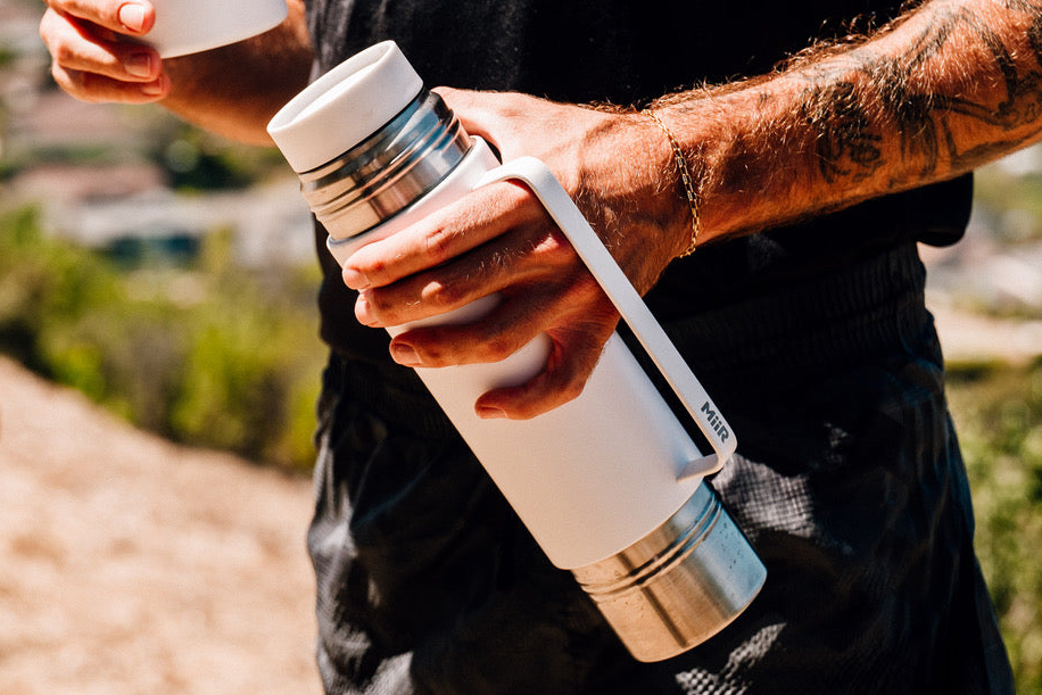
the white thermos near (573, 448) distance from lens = 77.2 centimetres
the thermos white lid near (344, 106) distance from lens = 73.4 centimetres
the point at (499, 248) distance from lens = 72.4 centimetres
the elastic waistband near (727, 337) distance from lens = 91.5 centimetres
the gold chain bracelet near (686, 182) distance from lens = 79.1 centimetres
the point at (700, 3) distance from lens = 90.2 centimetres
